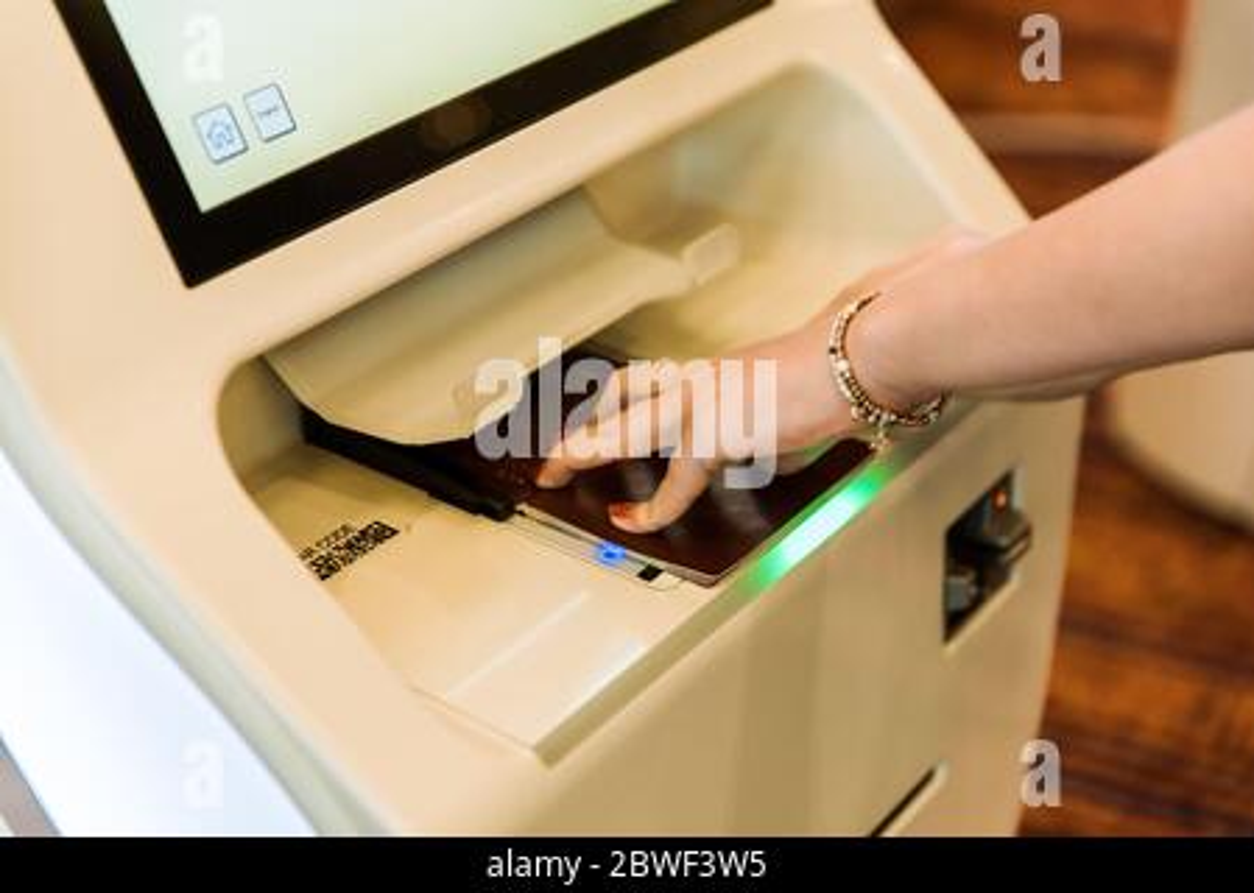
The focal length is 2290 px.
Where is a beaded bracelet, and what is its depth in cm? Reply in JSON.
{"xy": [858, 392], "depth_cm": 98.5}
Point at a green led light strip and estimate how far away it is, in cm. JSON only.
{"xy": [822, 526], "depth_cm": 99.8}
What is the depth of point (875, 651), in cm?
106.2
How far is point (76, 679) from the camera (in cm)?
94.7
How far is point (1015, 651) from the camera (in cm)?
122.0
